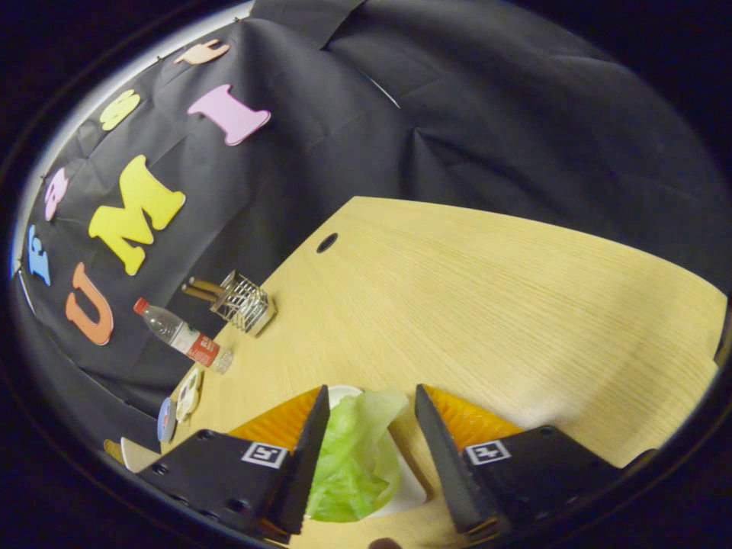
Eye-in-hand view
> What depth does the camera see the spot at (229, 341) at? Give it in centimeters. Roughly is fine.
48 cm
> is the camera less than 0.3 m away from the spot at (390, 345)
yes
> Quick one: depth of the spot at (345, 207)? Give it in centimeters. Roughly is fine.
58 cm
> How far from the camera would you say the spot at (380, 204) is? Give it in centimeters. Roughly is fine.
44 cm
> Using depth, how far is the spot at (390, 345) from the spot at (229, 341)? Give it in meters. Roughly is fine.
0.45 m
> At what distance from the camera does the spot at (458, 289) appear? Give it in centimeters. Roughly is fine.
20 cm
